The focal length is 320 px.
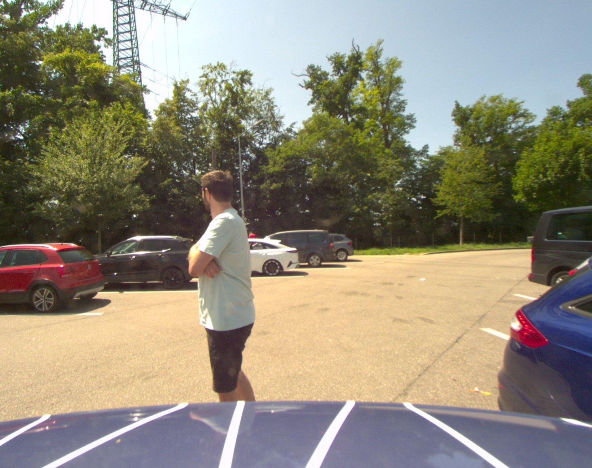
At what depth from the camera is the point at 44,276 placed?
600 cm

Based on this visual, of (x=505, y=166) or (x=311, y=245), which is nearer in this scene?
(x=311, y=245)

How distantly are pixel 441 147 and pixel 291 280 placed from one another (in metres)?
39.9

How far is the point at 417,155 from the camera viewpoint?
43058 mm

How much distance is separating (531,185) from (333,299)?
27.4m

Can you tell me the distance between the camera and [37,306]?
593cm

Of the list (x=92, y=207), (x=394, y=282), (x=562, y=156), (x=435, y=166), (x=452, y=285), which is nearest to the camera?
(x=452, y=285)

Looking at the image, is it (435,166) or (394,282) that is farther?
(435,166)

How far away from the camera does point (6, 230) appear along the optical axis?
16980 millimetres

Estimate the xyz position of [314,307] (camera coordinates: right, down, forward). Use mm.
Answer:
(358, 1647, 7449)

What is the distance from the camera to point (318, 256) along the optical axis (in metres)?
15.2

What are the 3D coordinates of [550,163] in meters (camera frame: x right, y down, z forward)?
(18.78, -5.31, 28.26)

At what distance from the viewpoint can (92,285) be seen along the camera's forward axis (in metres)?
6.82

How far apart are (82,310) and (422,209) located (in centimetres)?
3633

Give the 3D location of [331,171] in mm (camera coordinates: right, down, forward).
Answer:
(2760, -5207, 28348)

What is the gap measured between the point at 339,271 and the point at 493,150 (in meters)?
32.3

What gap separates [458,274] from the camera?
1313cm

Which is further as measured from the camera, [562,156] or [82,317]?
[562,156]

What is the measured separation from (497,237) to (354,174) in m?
22.0

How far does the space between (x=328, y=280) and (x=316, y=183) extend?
1981 cm

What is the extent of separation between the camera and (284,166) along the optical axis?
90.9 feet

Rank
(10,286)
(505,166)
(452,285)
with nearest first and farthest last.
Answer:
(10,286) < (452,285) < (505,166)

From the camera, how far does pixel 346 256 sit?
1789 centimetres
